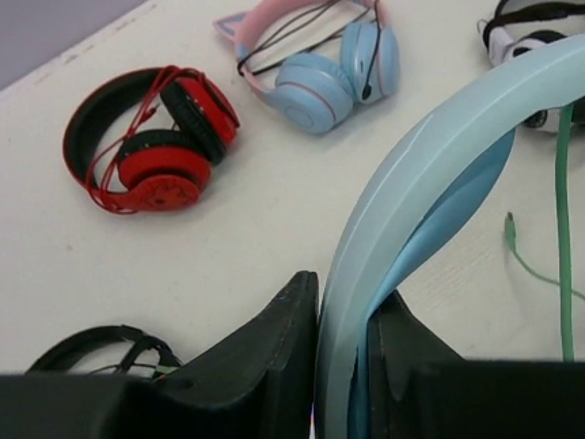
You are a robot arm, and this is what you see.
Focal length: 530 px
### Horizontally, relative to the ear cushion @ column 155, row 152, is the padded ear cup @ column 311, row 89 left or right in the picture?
right

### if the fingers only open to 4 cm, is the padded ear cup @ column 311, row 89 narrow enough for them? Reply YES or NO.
NO

